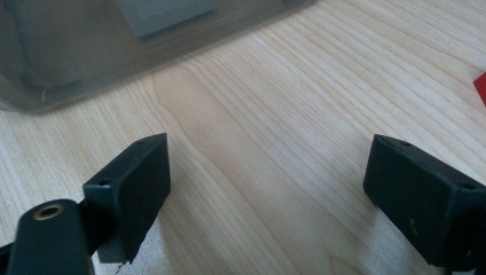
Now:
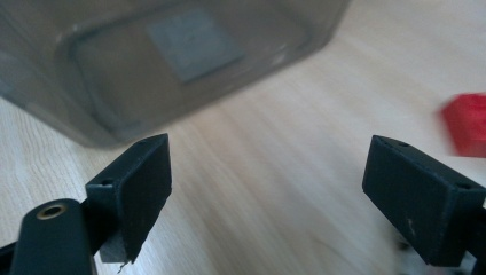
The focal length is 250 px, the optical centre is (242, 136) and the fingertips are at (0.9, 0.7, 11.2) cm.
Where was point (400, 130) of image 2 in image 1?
[432, 105]
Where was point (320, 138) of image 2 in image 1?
[329, 119]
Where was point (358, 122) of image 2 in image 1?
[376, 97]
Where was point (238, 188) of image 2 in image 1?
[225, 188]
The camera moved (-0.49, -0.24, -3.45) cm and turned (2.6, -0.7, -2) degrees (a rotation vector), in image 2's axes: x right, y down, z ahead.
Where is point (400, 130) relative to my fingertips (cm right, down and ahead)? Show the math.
In image 1: (432, 105)
Lens distortion: small
With the camera's turn undone = (432, 105) rotated by (-2.6, 0.7, 2) degrees = (437, 123)
Shift in x = 437 - 400 = 37 px
Pixels from centre = 437 - 242 = 195 px
Depth = (focal length · move right - pixels from centre · move ahead) / shift = (250 · (-0.49) - 195 · (-3.45)) / 37 = (-122.5 - (-672.75)) / 37 = 550.25 / 37 = 14.9 cm
Right of the camera = (x - centre x) · depth / focal length = (400 - 242) · 14.9 / 250 = 9.4 cm
Down from the camera = (y - centre y) · depth / focal length = (130 - 136) · 14.9 / 250 = -0.4 cm
Offset = (right, down, depth) - fingertips = (9.4, -0.4, 14.9) - (0.9, 0.7, 11.2) = (8.5, -1.1, 3.7) cm
Would the fingertips close on that exact spot? no
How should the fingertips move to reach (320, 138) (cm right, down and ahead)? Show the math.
In image 1: (329, 119)
Lens distortion: small
With the camera's turn undone = (329, 119) rotated by (-2.6, 0.7, 2) degrees = (333, 133)
Shift in x = 333 - 320 = 13 px
Pixels from centre = 333 - 242 = 91 px
Depth = (focal length · move right - pixels from centre · move ahead) / shift = (250 · (-0.49) - 91 · (-3.45)) / 13 = (-122.5 - (-313.95)) / 13 = 191.45 / 13 = 14.7 cm
Right of the camera = (x - centre x) · depth / focal length = (320 - 242) · 14.7 / 250 = 4.6 cm
Down from the camera = (y - centre y) · depth / focal length = (138 - 136) · 14.7 / 250 = 0.1 cm
Offset = (right, down, depth) - fingertips = (4.6, 0.1, 14.7) - (0.9, 0.7, 11.2) = (3.7, -0.6, 3.5) cm
Would the fingertips close on that exact spot? no
